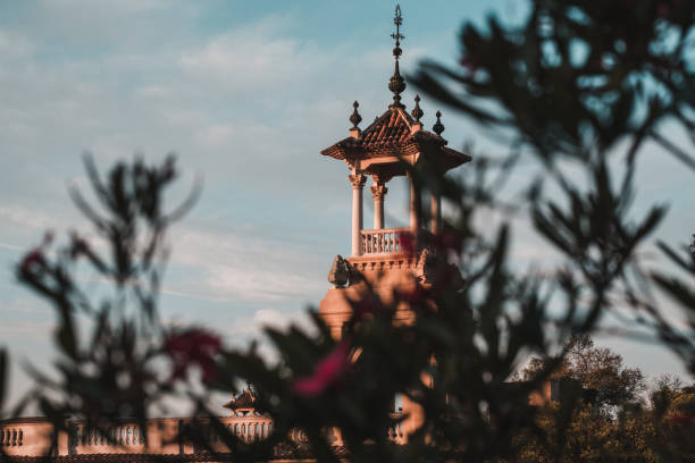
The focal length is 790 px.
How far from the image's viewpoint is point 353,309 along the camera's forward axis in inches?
161

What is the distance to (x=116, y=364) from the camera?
3.64m

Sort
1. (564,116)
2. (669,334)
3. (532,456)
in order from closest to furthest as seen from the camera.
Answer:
(564,116) → (669,334) → (532,456)

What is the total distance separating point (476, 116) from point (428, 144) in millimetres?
984

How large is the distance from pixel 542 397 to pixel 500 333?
0.81 metres

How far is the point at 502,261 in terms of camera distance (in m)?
3.69

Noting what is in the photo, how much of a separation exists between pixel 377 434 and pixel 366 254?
2239 cm

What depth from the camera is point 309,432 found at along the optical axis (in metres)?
3.49

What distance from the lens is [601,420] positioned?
92.5 feet

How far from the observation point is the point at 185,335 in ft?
11.6

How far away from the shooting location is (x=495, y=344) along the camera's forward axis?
4.06 meters

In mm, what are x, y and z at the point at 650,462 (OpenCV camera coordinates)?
(9189, 7017, 23922)

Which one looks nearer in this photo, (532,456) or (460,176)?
(460,176)

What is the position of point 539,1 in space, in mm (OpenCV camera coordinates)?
(921, -1101, 3771)

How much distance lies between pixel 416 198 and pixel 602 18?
1311 mm

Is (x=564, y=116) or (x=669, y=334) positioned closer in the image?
(x=564, y=116)

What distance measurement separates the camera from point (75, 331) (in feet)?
11.7

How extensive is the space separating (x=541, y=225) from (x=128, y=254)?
207 cm

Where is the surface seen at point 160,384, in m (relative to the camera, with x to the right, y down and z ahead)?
(-0.87, 0.71, 3.66)

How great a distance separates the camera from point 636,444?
82.1ft

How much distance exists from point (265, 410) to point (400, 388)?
66.1 inches

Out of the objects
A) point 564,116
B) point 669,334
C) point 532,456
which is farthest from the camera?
point 532,456
